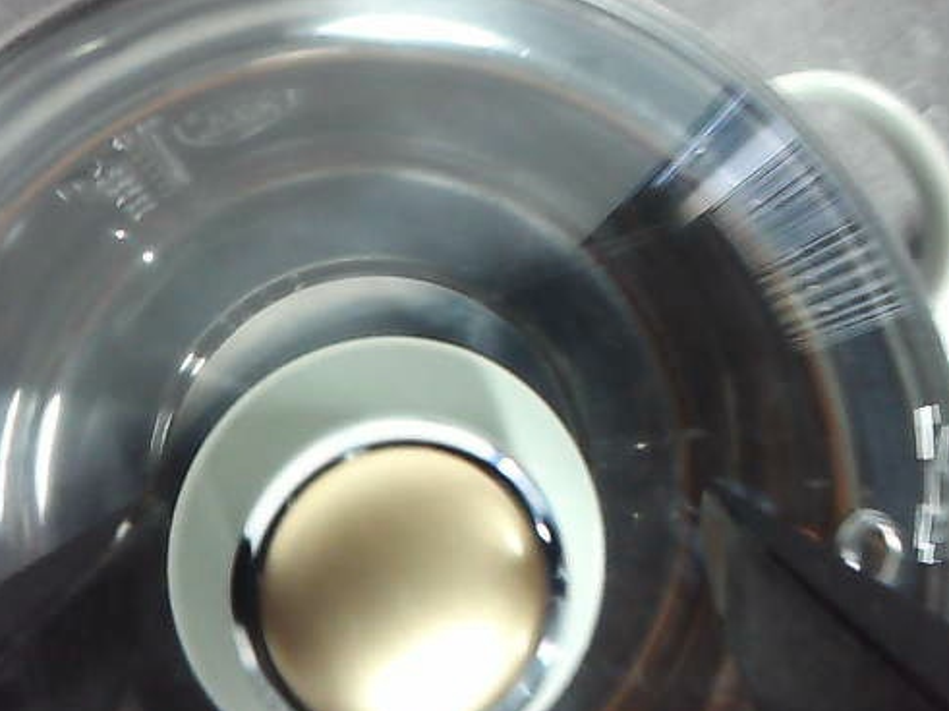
For the lid knob at (393, 584), is its width over 20 mm?
=> yes
Could you estimate how far the lid knob at (393, 584) is from the camera?
=> about 116 mm
